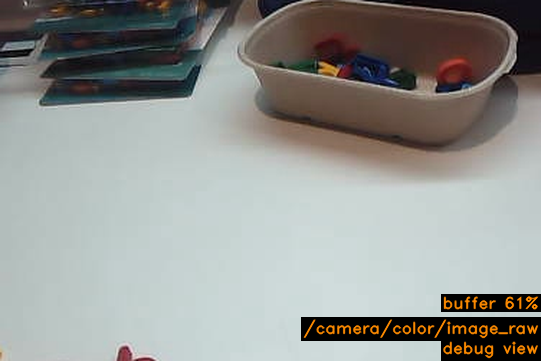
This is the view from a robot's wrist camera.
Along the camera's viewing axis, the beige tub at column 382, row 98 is forty-two centimetres out.
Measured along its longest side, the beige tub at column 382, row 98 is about eighteen centimetres.
